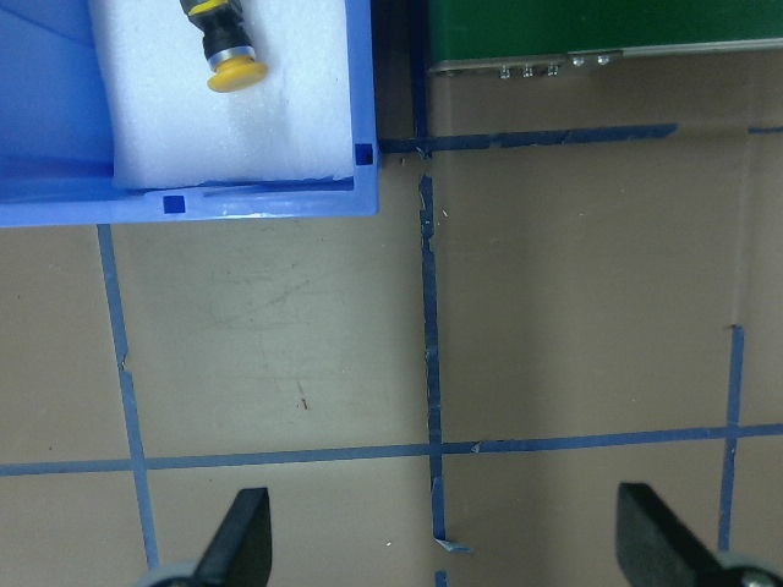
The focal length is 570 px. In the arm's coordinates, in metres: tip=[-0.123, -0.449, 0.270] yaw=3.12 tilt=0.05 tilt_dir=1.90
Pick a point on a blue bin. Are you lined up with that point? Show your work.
Blue bin: pixel (55, 143)
Spot straight below the gripper: (407, 313)
Offset right in the picture ~ -0.205 m
Offset up in the picture ~ 0.122 m
Picture right, in the arm's axes = (cos(yaw), sin(yaw)) = (cos(3.12), sin(3.12)) = (-1.000, 0.022)
Picture up, in the arm's axes = (-sin(yaw), cos(yaw)) = (-0.022, -1.000)
Move = offset right * picture right + offset up * picture up = -0.205 * (-1.000, 0.022) + 0.122 * (-0.022, -1.000) = (0.202, -0.127) m
New position = tip + move = (-0.123, -0.449) + (0.202, -0.127) = (0.079, -0.576) m
Length of the move = sqrt(0.202**2 + (-0.127)**2) = 0.239 m
Lined up (within 0.02 m)? 0.239 >= 0.02, so no
